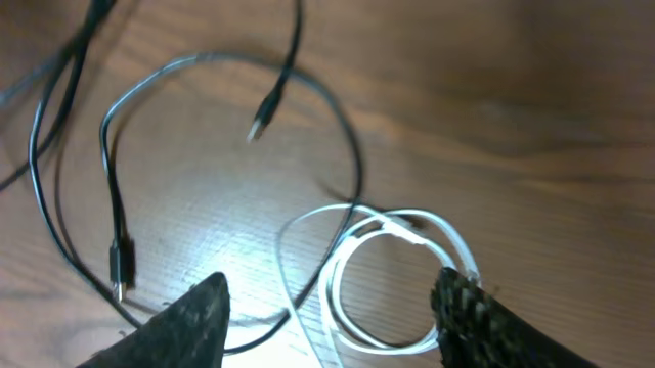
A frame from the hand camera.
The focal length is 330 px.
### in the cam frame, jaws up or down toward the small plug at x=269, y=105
up

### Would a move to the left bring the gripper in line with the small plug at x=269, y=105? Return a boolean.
true

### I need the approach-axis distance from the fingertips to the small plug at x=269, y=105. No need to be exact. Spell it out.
seven inches

